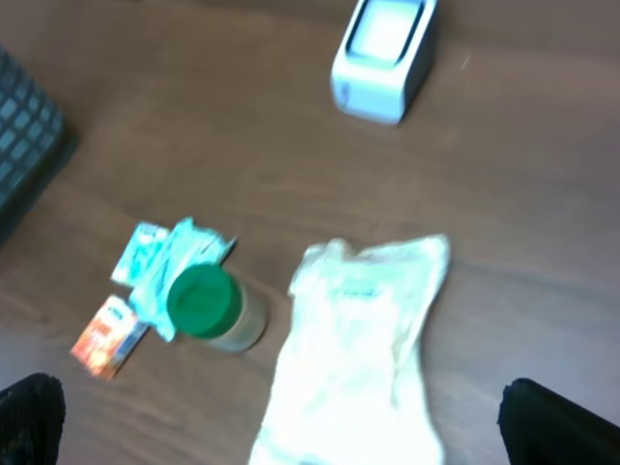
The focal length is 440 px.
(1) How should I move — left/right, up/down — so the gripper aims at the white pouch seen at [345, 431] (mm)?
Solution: right by 43 mm, then down by 225 mm
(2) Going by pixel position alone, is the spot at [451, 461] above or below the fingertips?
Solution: below
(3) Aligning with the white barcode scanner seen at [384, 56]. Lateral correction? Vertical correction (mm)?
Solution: right by 95 mm, then up by 51 mm
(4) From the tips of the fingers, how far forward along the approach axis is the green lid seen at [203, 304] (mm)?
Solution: 256 mm
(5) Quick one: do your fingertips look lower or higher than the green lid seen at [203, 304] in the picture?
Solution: lower
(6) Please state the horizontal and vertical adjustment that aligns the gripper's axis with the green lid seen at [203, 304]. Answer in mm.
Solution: left by 79 mm, then down by 144 mm
